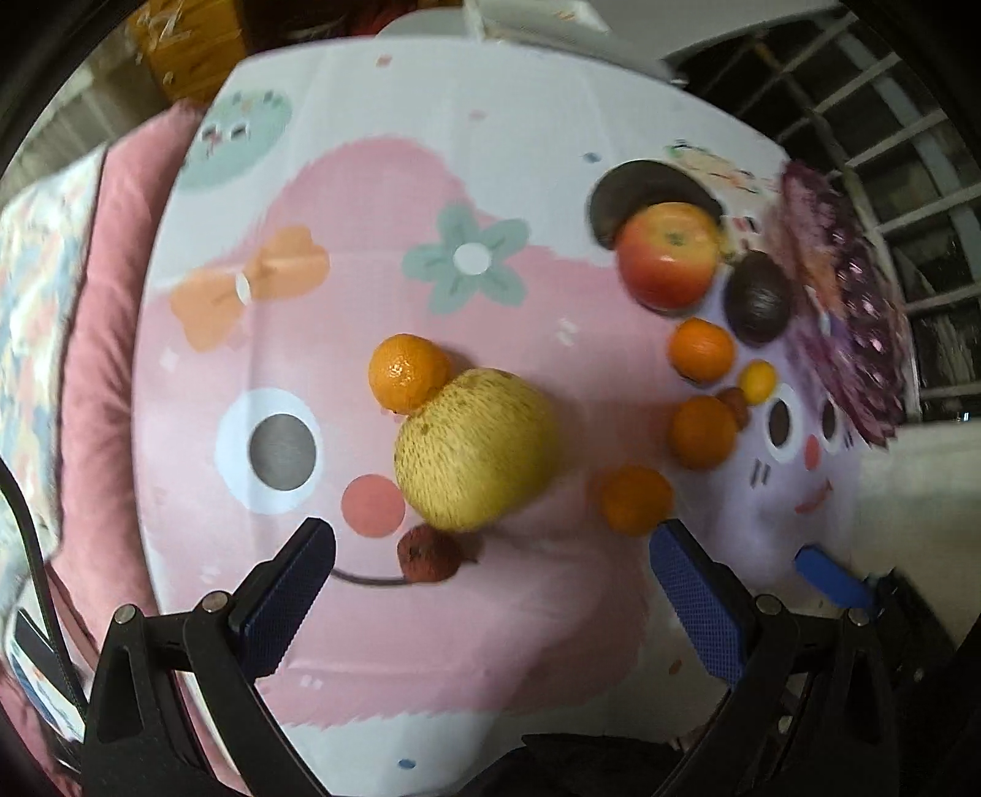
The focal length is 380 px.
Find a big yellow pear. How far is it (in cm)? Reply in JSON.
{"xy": [476, 451], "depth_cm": 13.4}
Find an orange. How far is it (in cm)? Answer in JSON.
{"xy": [406, 381], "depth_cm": 15.9}
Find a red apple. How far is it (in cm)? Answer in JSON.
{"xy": [667, 255], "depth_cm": 17.5}
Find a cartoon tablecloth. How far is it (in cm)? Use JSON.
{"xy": [430, 613], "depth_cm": 18.8}
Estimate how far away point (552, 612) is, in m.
0.20
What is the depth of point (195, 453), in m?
0.17
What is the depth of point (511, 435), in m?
0.14
